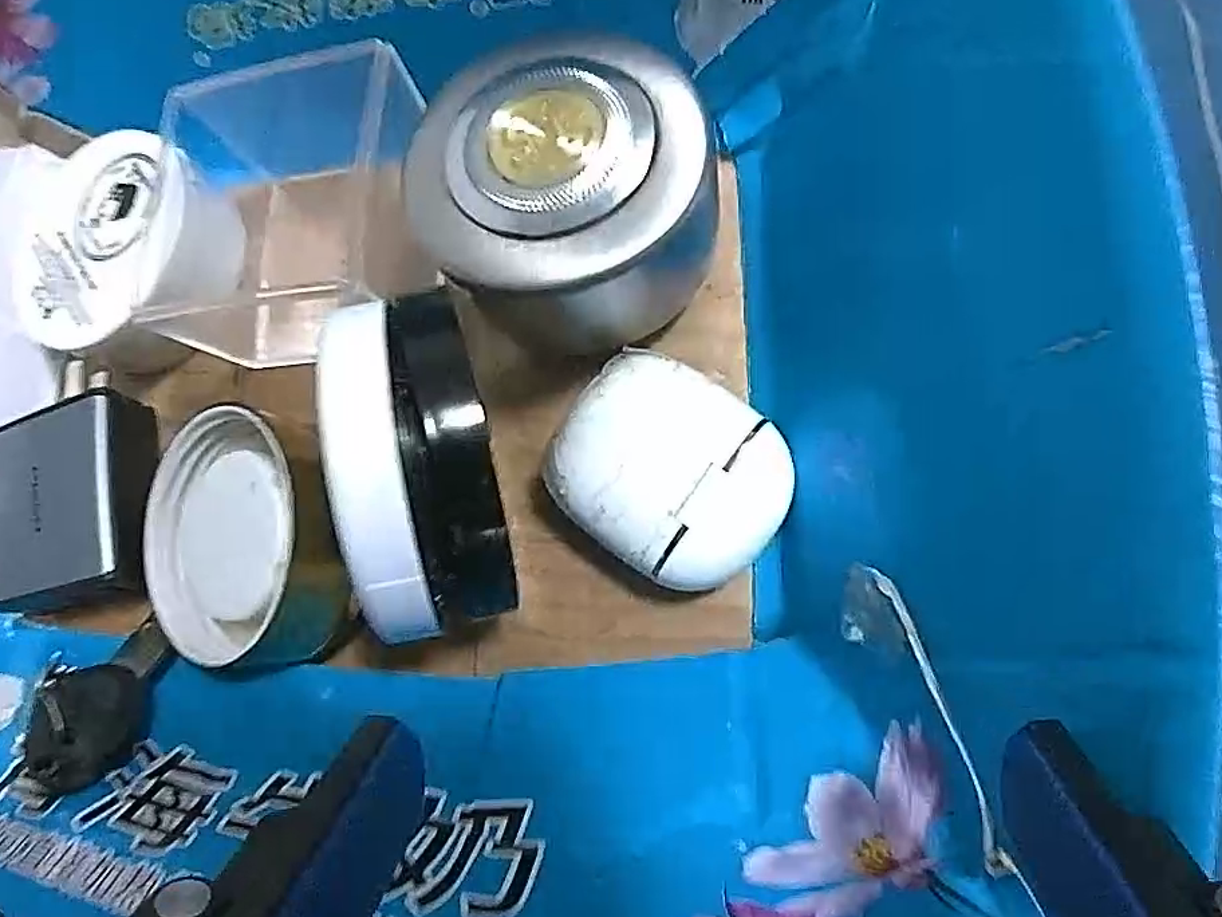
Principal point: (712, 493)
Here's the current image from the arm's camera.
Question: Could you estimate the x, y, z coordinates of the white-lidded black jar relative to the camera? I'd like them in mm, and the axes are x right, y down, z forward.
Answer: [-52, -7, 140]

